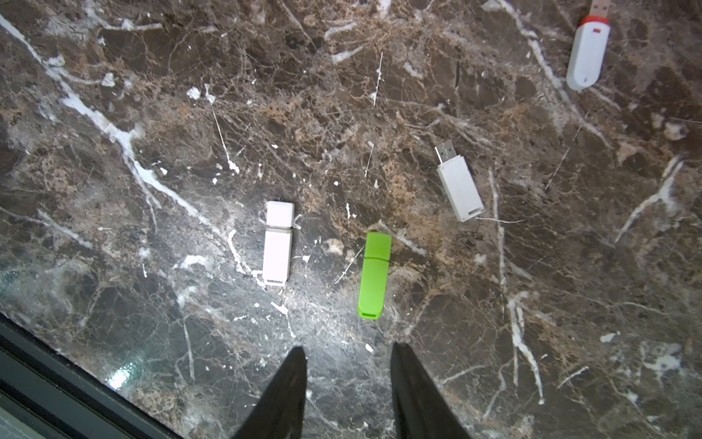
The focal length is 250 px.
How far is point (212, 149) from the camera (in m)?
0.181
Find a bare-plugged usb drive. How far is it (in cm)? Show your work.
Position in the image: (457, 179)
Opposite edges: (442, 144), (472, 217)
Apparent span = √((472 - 442)² + (217 - 144)²) = 79 px
Physical span ≈ 5.3 cm
Distance = focal length · physical span / apparent span = 250 · 5.3 / 79 = 16.8 cm
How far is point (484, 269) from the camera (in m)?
0.184
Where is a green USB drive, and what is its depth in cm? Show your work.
Position in the image: (376, 256)
Opposite edges: (368, 318), (380, 233)
Apparent span = √((380 - 368)² + (318 - 233)²) = 86 px
Physical span ≈ 5.9 cm
Distance = focal length · physical span / apparent span = 250 · 5.9 / 86 = 17.2 cm
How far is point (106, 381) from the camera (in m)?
0.194
